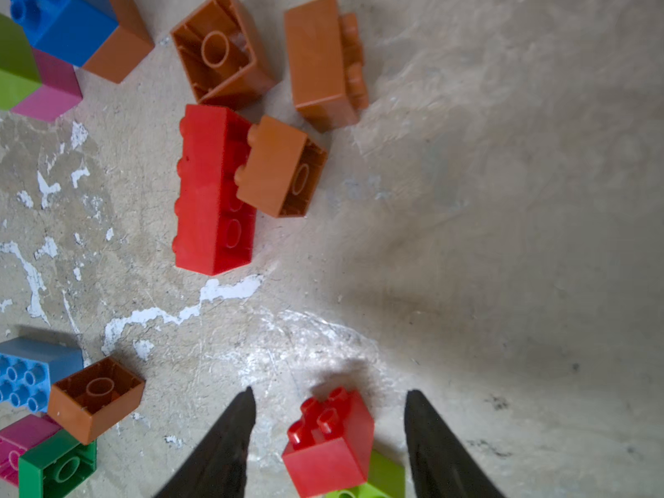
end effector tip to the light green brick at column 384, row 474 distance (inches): 2.6
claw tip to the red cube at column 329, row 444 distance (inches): 1.1
